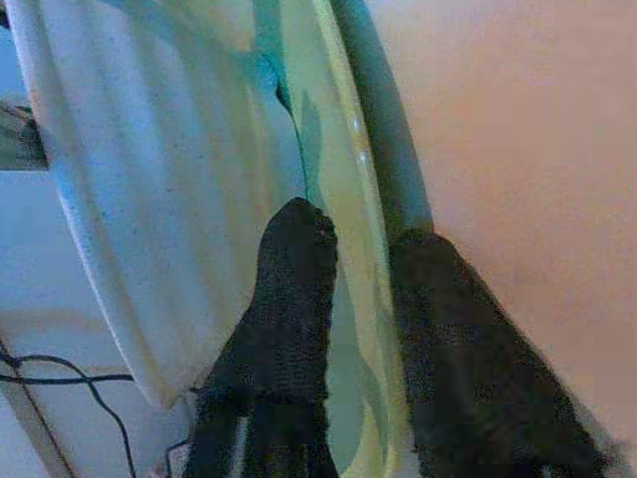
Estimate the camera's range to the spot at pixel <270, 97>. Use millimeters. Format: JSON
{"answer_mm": 165}
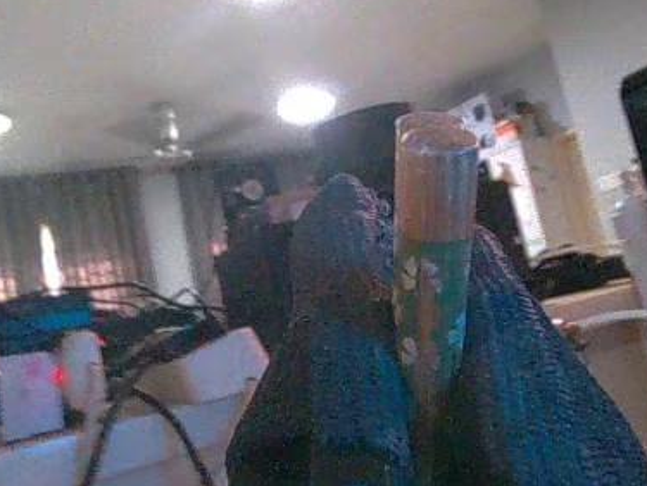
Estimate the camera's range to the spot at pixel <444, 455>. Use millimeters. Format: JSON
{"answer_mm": 71}
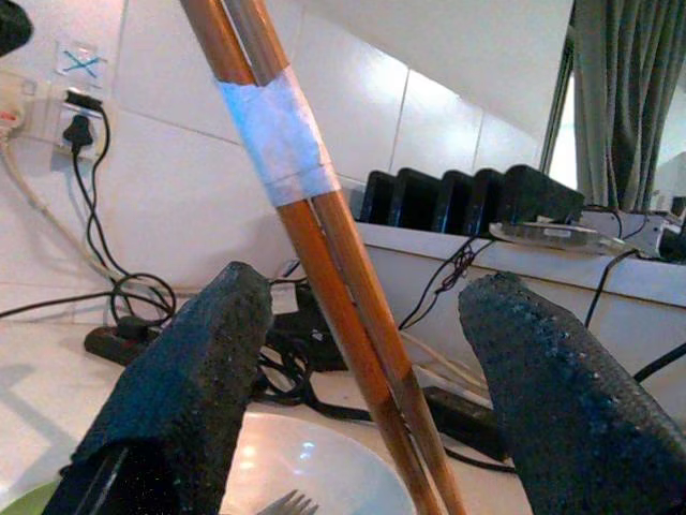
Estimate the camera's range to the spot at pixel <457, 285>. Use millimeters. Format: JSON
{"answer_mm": 631}
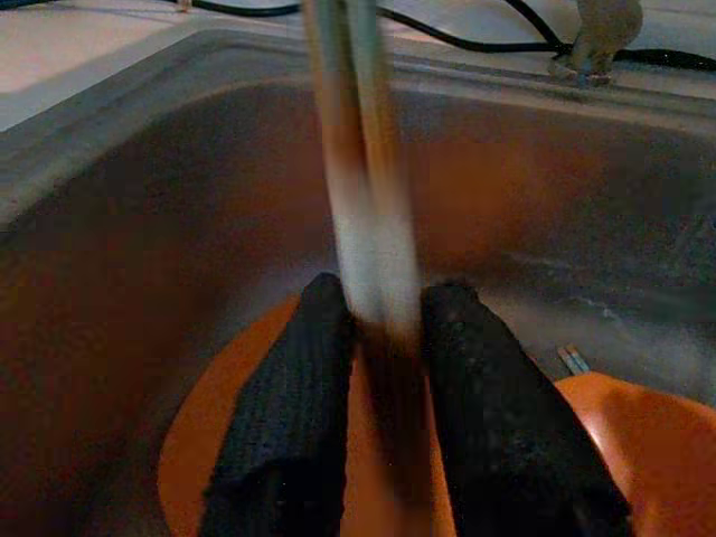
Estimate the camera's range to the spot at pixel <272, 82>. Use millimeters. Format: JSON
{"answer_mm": 282}
